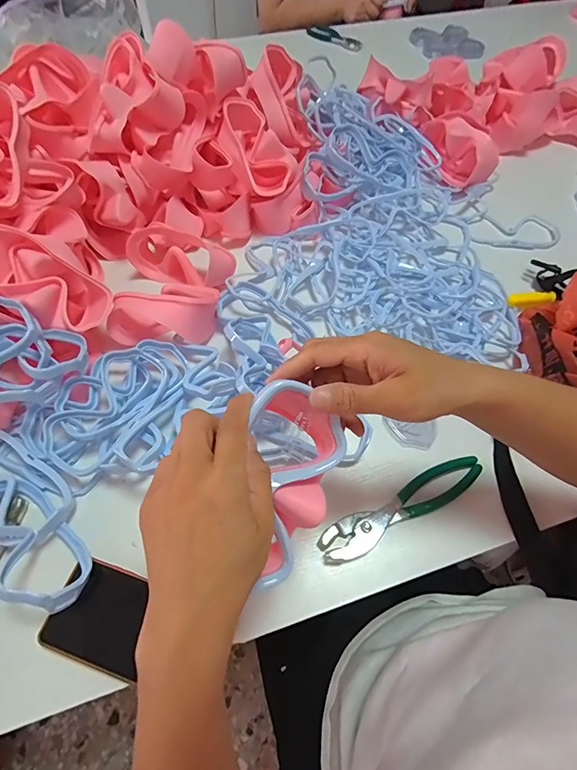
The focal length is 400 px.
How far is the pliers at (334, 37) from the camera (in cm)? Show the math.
Opposite edges: (307, 28), (362, 47)
Physical size across the view: about 14.1 cm
Size in pixels = sqrt((362 - 307)^2 + (47 - 28)^2) = 58 px
Distance from the camera = focal length * physical size / size in pixels = 400 * 14.1 / 58 = 97.2 cm
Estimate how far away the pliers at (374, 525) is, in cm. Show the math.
Opposite edges: (322, 555), (480, 464)
Physical size across the view: about 19.3 cm
Size in pixels = sqrt((480 - 322)^2 + (555 - 464)^2) = 182 px
Distance from the camera = focal length * physical size / size in pixels = 400 * 19.3 / 182 = 42.4 cm
